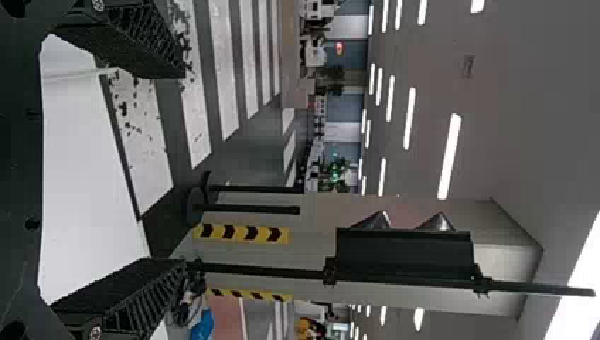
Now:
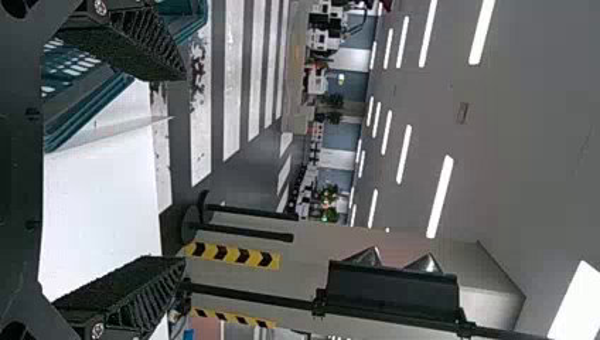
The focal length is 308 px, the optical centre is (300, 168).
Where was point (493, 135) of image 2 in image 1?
[501, 86]
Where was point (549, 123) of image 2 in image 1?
[562, 65]
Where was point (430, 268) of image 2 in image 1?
[442, 227]
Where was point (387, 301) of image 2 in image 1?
[398, 263]
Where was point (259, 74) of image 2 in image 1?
[252, 48]
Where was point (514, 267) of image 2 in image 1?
[530, 220]
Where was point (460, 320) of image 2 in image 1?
[476, 277]
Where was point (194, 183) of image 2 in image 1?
[194, 165]
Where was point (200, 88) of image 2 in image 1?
[188, 65]
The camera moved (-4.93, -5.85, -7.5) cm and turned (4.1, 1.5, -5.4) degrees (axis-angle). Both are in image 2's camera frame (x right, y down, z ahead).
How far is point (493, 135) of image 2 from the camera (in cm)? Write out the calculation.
Match in image 1: (501, 86)
Lens distortion: small
Without the rotation = (501, 86) rotated by (-4.1, -1.5, 5.4) degrees = (493, 129)
Parallax in y = 129 − 135 = -6 px, too small to triangulate
Estimated depth ≈ 303.1 cm
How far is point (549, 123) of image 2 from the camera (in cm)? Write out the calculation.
Match in image 1: (562, 65)
Lens distortion: small
Without the rotation = (562, 65) rotated by (-4.1, -1.5, 5.4) degrees = (551, 114)
Parallax in y = 114 − 123 = -9 px, too small to triangulate
Estimated depth ≈ 227.6 cm
